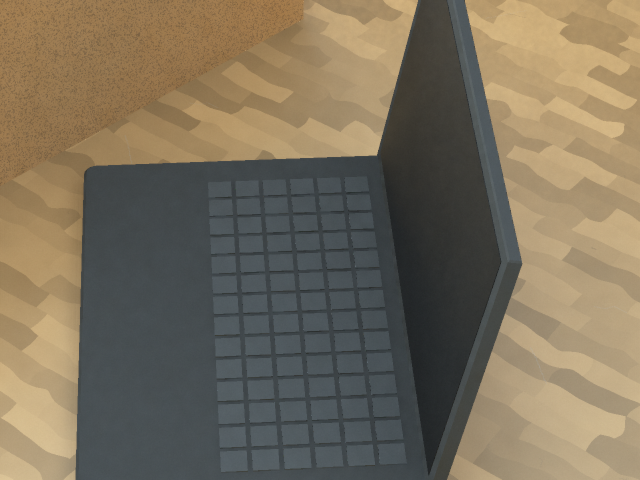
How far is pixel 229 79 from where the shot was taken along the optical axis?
1.43m

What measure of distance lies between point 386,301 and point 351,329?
0.04m

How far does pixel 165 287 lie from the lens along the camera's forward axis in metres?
1.25

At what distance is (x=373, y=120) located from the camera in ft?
4.59

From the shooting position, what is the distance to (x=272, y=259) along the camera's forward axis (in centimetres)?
127.0

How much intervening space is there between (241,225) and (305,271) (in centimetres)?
6.2

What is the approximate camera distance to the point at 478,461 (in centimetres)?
116.0

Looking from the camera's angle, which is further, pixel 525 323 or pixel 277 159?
pixel 277 159

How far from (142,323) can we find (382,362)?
157 mm

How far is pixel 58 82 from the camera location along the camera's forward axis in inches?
52.33

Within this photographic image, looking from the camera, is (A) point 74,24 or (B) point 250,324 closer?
(B) point 250,324

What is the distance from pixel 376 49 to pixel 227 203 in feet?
0.73

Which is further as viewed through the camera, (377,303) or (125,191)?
(125,191)

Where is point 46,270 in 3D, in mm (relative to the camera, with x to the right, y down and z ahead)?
(-183, 20, 1279)

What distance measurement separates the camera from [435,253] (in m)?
1.16

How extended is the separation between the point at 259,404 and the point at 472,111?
0.748ft

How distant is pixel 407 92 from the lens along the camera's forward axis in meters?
1.27

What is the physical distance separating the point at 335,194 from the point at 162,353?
0.19 m

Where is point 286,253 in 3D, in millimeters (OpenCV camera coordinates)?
(-22, 9, 1276)

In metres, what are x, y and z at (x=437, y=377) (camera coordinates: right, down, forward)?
(0.069, 0.081, 1.124)

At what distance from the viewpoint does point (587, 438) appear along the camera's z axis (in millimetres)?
1175
